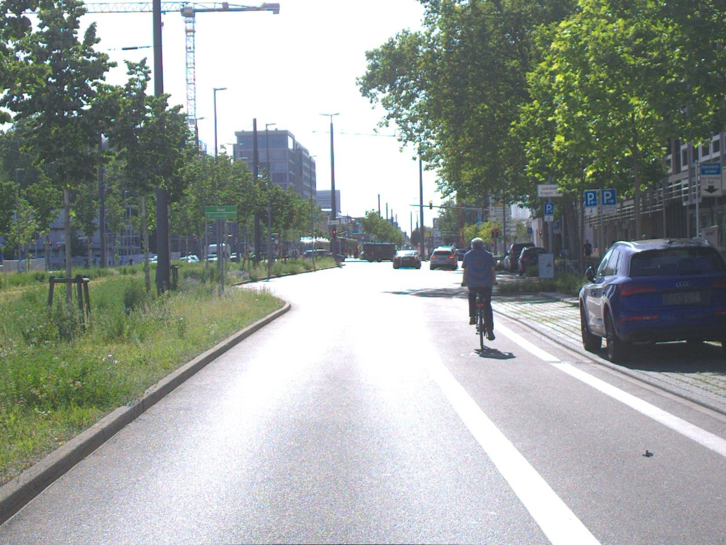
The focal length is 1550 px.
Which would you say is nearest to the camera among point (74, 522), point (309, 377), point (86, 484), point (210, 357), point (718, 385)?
point (74, 522)

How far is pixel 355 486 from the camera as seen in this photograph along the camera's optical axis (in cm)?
1069

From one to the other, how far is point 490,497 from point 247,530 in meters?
1.95

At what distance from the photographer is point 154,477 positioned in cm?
1101

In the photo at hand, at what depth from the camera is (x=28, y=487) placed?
990 centimetres

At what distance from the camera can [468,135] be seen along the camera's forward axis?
68800 mm

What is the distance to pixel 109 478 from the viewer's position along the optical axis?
435 inches

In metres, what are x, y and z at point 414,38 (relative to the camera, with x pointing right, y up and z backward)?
(2.33, 10.60, -71.06)

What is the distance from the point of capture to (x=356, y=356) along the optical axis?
24583 mm

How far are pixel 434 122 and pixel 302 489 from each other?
6305cm

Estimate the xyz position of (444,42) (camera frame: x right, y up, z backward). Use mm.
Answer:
(3694, 10345, -70688)

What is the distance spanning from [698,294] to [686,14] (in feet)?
19.6

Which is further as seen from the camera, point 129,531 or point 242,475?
point 242,475

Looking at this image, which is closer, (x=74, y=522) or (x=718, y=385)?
(x=74, y=522)

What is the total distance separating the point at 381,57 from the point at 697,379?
181 ft

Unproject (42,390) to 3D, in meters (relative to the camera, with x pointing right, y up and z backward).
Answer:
(-2.98, -1.09, -14.45)

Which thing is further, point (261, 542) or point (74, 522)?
point (74, 522)

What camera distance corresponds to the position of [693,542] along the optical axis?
8.63 metres

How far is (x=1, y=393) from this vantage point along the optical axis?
47.6ft

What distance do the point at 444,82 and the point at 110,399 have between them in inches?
2200

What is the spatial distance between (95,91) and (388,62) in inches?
1890

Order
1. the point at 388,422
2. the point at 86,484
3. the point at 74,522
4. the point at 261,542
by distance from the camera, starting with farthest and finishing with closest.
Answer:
1. the point at 388,422
2. the point at 86,484
3. the point at 74,522
4. the point at 261,542

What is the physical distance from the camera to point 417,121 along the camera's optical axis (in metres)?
72.7
